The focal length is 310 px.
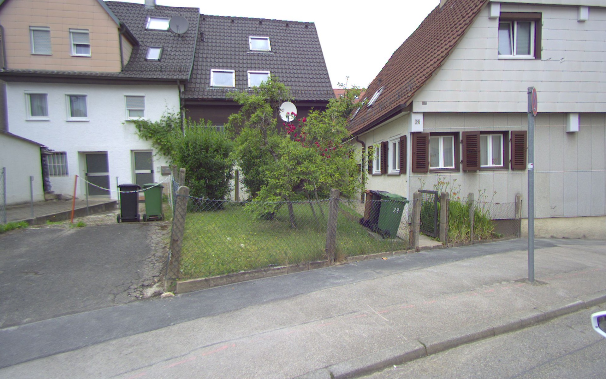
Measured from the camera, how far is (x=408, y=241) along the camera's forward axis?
21.7ft

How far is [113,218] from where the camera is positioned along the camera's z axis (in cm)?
784

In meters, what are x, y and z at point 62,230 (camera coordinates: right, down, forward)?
(-4.63, 0.70, 5.91)

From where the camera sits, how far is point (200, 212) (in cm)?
848

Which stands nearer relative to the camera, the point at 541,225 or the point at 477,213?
the point at 477,213

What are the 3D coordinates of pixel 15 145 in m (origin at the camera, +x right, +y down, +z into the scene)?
(-9.44, -1.46, 10.11)

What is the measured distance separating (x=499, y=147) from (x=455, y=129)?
1443 millimetres

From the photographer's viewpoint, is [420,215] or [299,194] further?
[299,194]

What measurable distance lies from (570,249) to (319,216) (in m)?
5.90

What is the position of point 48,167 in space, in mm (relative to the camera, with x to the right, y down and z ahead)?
(-11203, -997, 13536)

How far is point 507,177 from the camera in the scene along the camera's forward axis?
8.86 meters

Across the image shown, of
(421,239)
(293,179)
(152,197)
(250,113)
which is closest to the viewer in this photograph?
(293,179)

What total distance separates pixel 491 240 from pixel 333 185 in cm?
474

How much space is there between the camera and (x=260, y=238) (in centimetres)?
578

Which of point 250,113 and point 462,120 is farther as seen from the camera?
point 462,120

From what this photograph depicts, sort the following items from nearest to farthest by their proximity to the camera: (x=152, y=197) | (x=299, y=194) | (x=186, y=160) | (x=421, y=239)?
(x=421, y=239), (x=152, y=197), (x=186, y=160), (x=299, y=194)

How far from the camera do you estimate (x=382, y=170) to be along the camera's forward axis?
35.1 feet

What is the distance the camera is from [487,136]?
8925 mm

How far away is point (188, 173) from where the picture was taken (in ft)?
28.2

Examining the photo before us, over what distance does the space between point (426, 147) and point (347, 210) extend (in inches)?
118

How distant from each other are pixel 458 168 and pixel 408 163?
1.45 metres

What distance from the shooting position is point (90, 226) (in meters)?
6.21

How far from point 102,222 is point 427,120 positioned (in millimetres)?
8366
